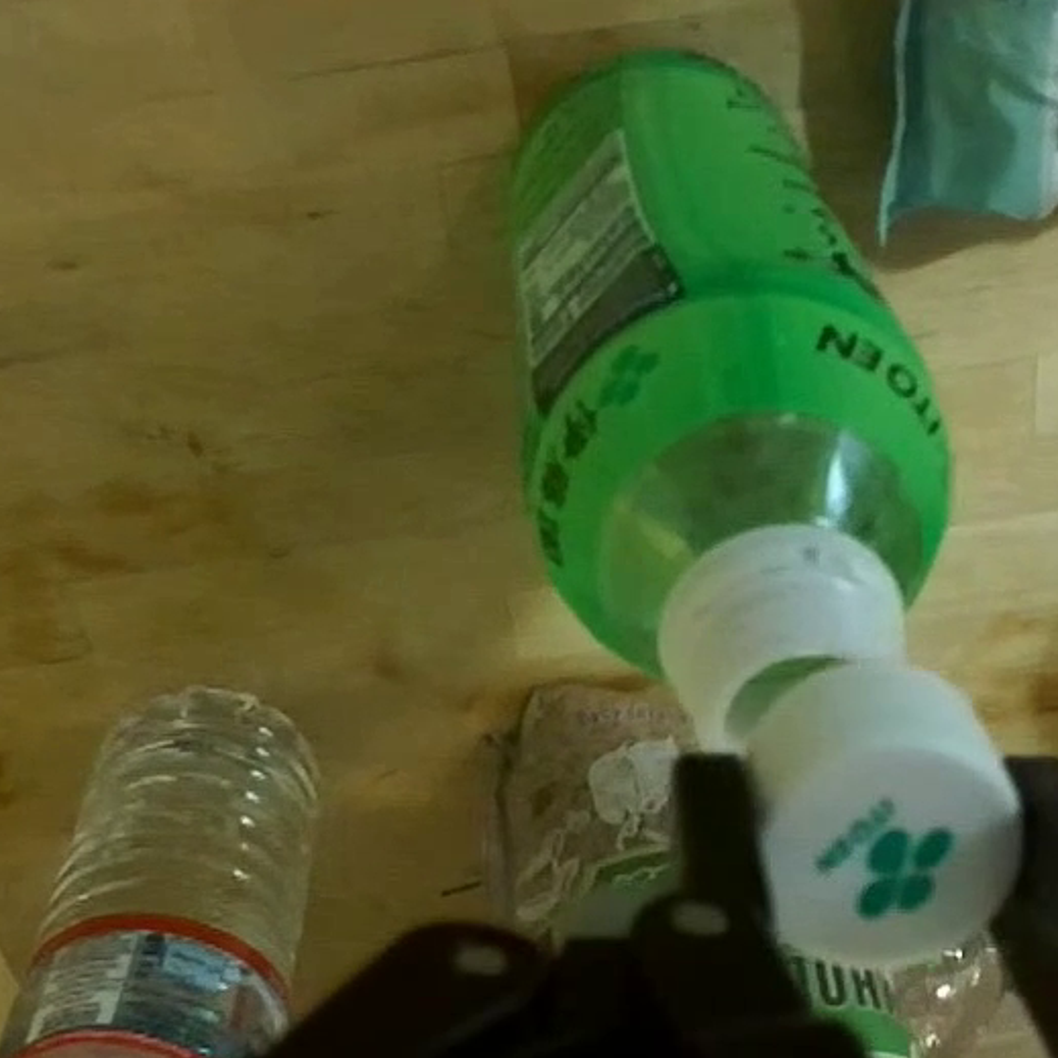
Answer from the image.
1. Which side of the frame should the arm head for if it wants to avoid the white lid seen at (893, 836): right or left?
Left
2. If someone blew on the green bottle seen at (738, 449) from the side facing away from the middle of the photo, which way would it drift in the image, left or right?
Left
